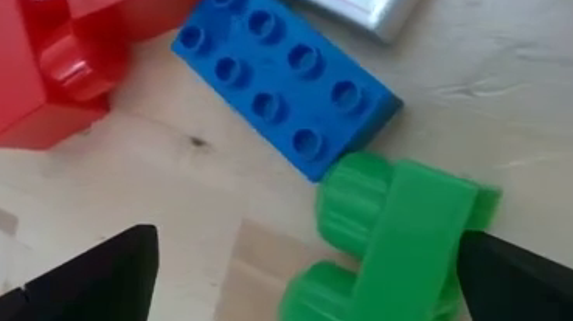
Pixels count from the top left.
Operator: Does a leftward nudge carry the green brick @ x=392, y=287 away from the centre or toward the centre of the image?
Robot: toward the centre
Operator: An arrow in the image starts at the green brick @ x=392, y=287 and ends at the blue brick @ x=284, y=67. Ignoring vertical movement, which way does it point, right or left?
Robot: left
